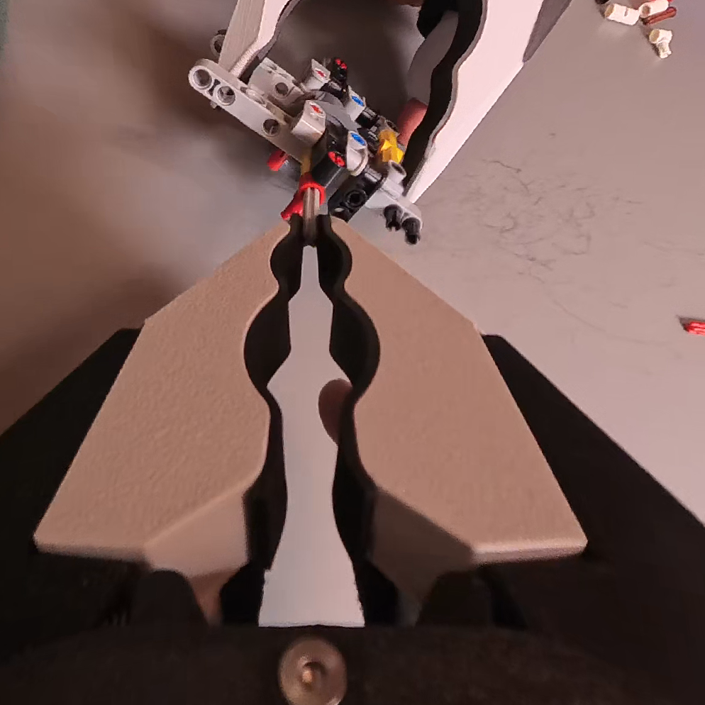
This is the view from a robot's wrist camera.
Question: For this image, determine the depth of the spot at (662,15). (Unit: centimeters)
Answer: roughly 31.1 centimeters

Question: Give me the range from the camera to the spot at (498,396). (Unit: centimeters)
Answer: roughly 8.6 centimeters

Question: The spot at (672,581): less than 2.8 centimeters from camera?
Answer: no

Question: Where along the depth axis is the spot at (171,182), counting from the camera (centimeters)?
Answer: roughly 19.4 centimeters

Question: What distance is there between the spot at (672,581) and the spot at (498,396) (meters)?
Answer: roughly 0.029 meters

